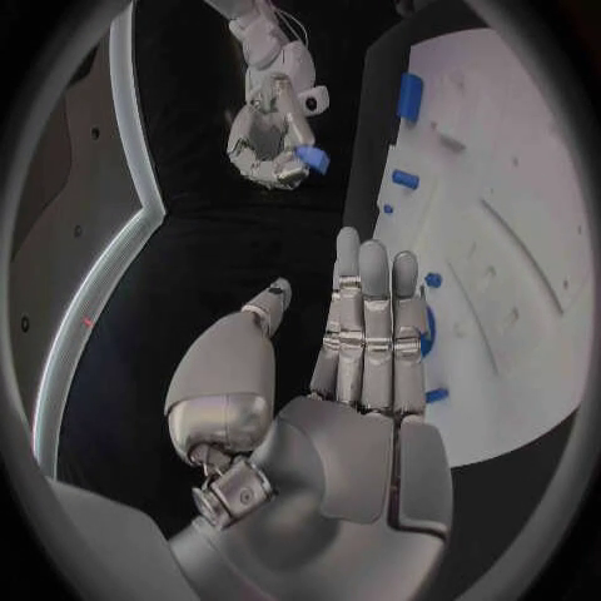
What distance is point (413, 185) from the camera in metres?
0.181

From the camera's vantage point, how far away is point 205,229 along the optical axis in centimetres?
112.1

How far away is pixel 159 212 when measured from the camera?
1109 mm

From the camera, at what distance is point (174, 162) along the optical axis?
0.923 meters

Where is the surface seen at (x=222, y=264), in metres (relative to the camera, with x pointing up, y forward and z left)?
(0.184, 0.976, 0.507)

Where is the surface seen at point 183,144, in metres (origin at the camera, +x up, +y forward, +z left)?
(0.910, 0.837, 0.869)

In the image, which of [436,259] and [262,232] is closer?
[436,259]

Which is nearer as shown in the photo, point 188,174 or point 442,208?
point 442,208

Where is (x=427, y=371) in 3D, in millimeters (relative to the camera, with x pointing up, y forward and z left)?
(-71, 175, -159)

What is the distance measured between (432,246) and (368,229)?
0.273m

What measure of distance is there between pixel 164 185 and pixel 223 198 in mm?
616

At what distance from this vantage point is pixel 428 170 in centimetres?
16.0

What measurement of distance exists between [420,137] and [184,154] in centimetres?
144.8

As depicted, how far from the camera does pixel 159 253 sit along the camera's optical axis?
103.1 centimetres

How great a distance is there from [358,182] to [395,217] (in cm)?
33.2

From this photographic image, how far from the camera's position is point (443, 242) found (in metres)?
0.152

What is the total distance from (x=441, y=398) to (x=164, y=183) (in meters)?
1.863

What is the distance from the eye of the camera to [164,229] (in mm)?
1146

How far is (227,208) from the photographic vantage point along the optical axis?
1.223 metres

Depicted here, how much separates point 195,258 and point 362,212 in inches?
41.33

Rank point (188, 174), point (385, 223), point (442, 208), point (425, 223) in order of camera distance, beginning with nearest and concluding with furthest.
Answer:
point (442, 208)
point (425, 223)
point (385, 223)
point (188, 174)

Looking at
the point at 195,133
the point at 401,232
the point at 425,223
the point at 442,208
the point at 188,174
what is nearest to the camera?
the point at 442,208

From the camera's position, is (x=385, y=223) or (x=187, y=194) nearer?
(x=385, y=223)
